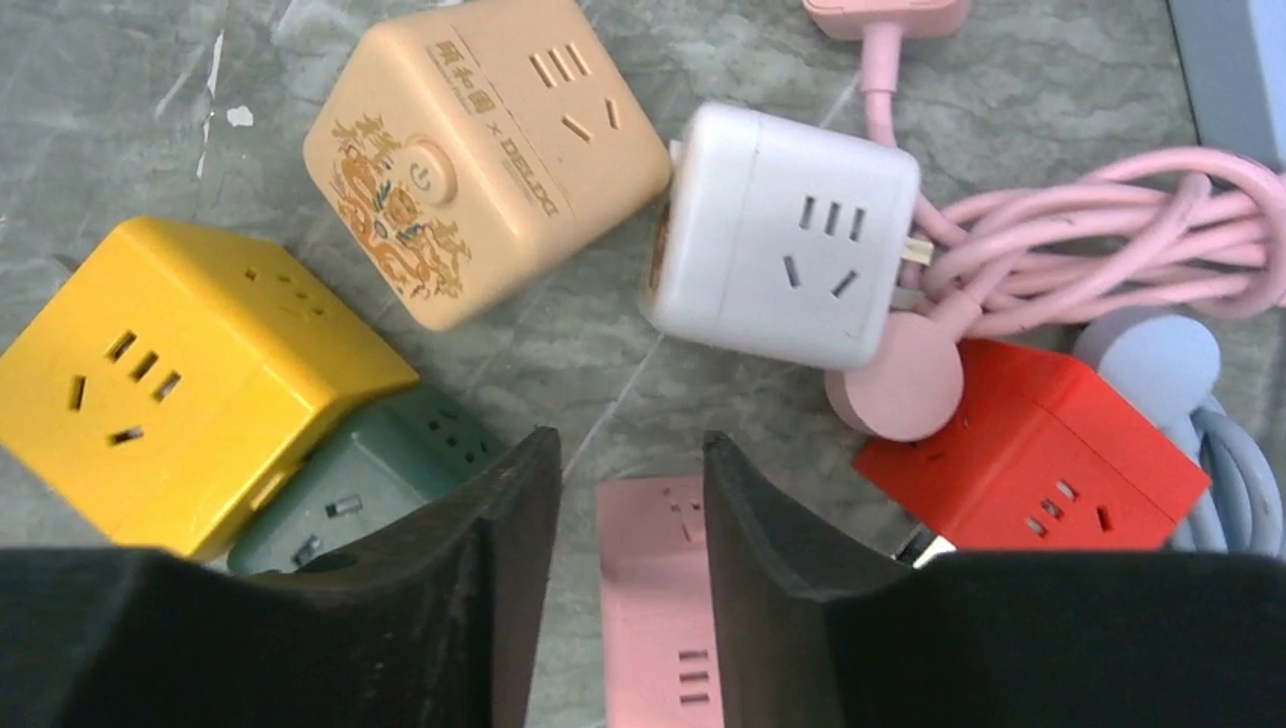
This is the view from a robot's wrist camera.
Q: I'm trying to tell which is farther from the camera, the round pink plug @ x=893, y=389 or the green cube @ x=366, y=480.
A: The round pink plug.
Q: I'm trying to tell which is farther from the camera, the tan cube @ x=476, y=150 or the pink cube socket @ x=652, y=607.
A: The pink cube socket.
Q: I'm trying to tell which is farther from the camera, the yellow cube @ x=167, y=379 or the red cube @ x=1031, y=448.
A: The red cube.
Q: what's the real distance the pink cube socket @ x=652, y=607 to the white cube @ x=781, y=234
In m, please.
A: About 0.097 m.
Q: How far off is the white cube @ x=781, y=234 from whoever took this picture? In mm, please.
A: About 156 mm.
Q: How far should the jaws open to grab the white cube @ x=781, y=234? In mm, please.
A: About 58 mm.
